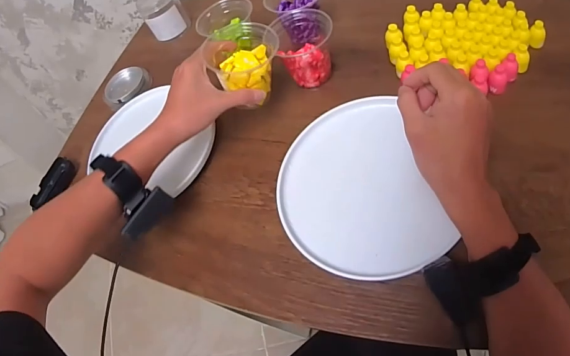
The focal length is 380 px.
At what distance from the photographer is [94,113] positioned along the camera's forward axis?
664 mm

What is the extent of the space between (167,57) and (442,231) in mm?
591

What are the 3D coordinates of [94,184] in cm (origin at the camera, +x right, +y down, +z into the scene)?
(-20.4, 1.4, 37.6)

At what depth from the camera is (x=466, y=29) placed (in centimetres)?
46.8

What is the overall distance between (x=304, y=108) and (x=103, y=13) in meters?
1.187

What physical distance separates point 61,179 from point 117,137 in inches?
5.52

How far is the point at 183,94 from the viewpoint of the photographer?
42.7 cm

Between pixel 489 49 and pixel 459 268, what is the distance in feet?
1.009

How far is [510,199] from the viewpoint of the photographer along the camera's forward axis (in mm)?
378

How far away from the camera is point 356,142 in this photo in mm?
445

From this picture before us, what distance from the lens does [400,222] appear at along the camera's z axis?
1.301 ft

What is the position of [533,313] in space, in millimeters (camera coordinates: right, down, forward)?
(195, 119, 245)

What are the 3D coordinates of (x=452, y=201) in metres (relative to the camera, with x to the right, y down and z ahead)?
(0.143, 0.025, 0.307)

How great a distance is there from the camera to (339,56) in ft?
1.853

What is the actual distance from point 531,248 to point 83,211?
43.7 cm

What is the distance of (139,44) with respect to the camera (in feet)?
2.433

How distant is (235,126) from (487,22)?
400mm

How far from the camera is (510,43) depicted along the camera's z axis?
0.435 meters
